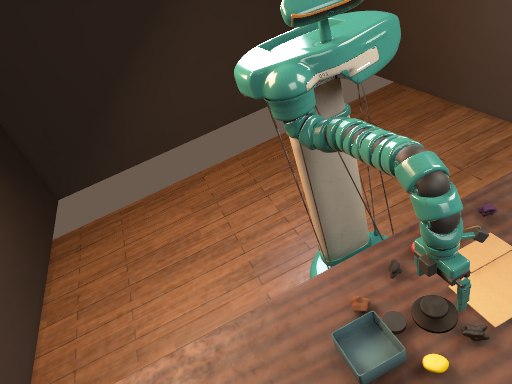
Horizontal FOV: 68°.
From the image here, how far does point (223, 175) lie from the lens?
345.5 cm

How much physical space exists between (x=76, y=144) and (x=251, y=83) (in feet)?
10.46

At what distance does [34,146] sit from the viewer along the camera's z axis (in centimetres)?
370.5

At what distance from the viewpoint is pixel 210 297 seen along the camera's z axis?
234.3 centimetres

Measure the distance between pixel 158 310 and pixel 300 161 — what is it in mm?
1410

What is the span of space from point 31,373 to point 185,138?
8.673ft

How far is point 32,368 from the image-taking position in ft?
7.54

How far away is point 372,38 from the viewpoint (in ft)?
4.07

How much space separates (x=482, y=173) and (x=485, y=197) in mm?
1478

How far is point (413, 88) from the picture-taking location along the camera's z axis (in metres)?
3.71

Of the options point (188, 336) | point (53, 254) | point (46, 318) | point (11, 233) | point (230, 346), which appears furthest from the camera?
point (53, 254)

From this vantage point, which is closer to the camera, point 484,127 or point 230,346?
point 230,346

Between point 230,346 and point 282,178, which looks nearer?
point 230,346

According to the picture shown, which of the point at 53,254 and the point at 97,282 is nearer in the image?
the point at 97,282

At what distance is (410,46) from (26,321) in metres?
3.80

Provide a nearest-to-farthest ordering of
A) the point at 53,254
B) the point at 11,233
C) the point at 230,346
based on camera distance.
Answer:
the point at 230,346 < the point at 11,233 < the point at 53,254

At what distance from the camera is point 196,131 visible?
4.23m

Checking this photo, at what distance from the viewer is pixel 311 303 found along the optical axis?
1.12 m

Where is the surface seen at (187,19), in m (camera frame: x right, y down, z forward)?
(-0.665, -1.675, 3.659)

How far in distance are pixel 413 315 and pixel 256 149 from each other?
9.202 feet

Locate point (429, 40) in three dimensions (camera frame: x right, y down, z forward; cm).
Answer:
(149.0, -130.1, 323.7)

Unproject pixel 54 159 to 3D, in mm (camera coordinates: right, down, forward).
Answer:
(-2047, -330, 3829)

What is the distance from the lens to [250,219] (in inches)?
111.66
